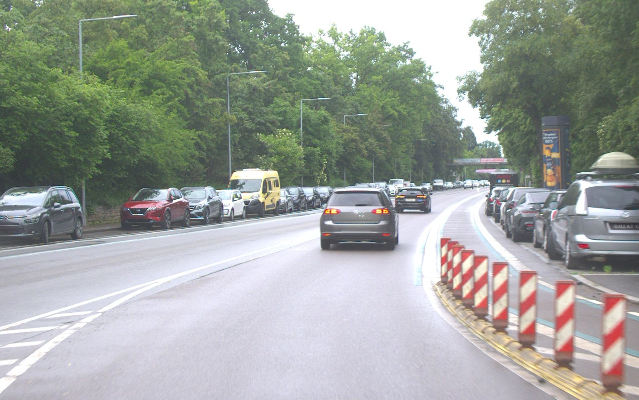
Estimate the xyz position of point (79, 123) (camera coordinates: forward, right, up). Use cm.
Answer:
(3963, -827, 248)

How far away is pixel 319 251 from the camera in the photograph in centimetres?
2524

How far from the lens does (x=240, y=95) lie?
73398mm

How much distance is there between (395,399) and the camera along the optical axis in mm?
7952

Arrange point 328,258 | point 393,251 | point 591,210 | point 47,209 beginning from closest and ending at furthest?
point 591,210, point 328,258, point 393,251, point 47,209

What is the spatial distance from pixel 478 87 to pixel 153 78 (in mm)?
19246

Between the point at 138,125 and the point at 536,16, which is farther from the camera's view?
the point at 536,16

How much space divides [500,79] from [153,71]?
1954 centimetres

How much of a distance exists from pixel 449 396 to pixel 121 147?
133ft

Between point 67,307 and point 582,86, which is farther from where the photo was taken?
point 582,86

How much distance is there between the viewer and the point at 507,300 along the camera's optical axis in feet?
34.4

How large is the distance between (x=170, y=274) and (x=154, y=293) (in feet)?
11.3

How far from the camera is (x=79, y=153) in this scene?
39881 millimetres

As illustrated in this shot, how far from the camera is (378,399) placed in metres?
7.88

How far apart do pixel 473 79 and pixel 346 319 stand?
5385 centimetres

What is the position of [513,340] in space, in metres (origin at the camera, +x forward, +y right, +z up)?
(10.17, 1.75, -1.28)

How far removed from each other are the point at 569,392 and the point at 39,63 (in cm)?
3296

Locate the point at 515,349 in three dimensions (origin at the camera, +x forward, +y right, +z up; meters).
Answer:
(9.92, 1.73, -1.32)

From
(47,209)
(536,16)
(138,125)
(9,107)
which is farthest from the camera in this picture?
(536,16)

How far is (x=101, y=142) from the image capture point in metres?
40.7

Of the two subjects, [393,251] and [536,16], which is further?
[536,16]

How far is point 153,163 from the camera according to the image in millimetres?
53451

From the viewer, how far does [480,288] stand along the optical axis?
12504mm
